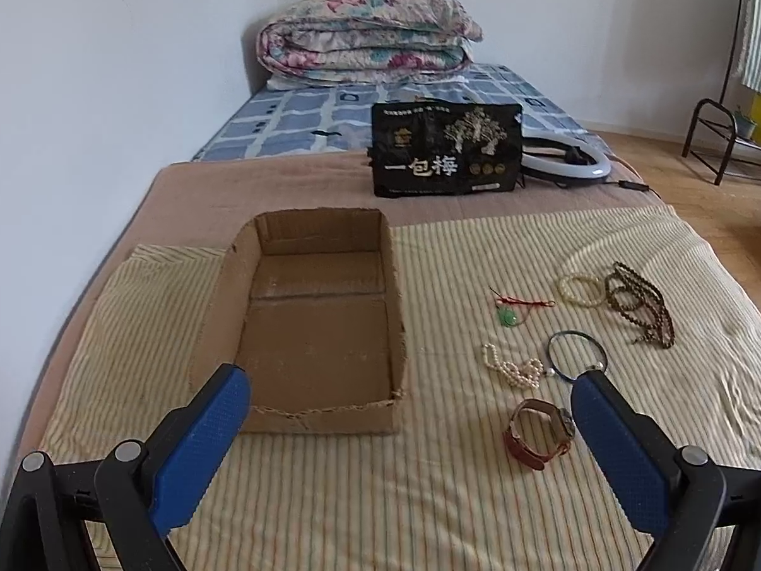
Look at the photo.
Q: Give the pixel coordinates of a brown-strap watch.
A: (538, 433)
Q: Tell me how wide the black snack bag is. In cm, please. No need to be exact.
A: 15
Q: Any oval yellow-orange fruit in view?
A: no
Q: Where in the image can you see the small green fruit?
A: no small green fruit visible
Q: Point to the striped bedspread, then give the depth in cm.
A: (406, 506), 26 cm
